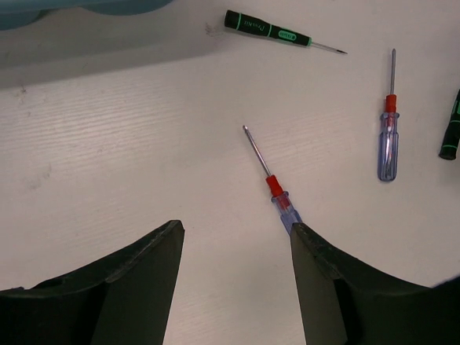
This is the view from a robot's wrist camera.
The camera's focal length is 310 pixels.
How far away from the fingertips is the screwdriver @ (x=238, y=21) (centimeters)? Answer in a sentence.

I'd put it at 25 cm.

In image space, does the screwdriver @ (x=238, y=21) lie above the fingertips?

Yes.

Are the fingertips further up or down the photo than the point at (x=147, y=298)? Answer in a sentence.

The fingertips are further up in the photo.

